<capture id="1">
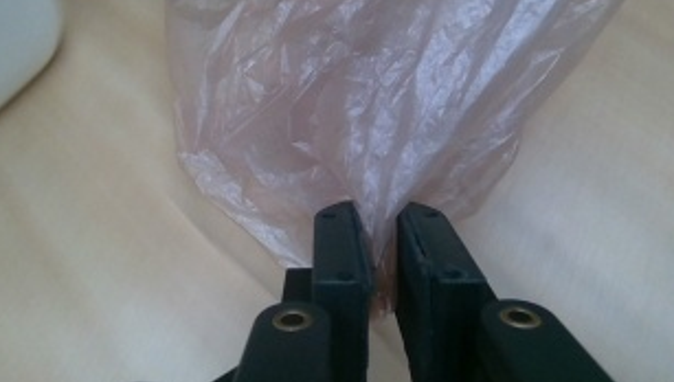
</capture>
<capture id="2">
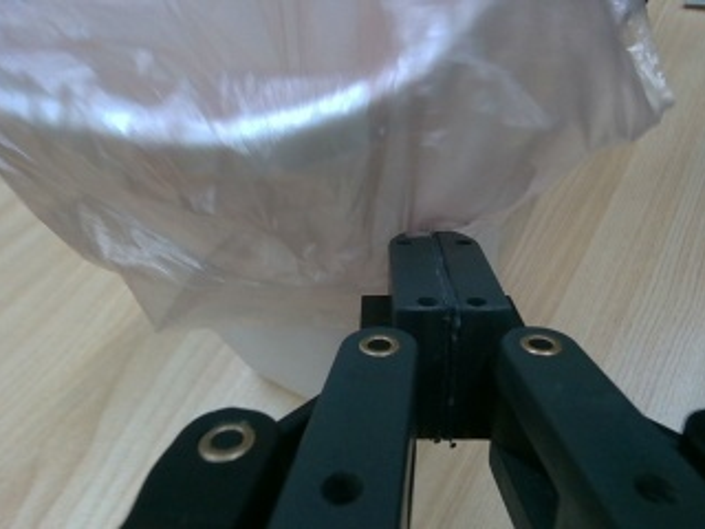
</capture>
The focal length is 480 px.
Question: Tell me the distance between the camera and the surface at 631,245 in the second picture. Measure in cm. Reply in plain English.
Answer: 22.6 centimetres, roughly.

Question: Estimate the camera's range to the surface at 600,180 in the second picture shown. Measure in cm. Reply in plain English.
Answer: Looks like 25.7 centimetres.

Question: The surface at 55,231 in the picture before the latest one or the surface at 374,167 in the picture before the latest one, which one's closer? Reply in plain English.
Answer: Looks like the surface at 374,167 in the picture before the latest one.

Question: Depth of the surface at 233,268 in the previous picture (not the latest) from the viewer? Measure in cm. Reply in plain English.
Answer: Approximately 13.4 centimetres.

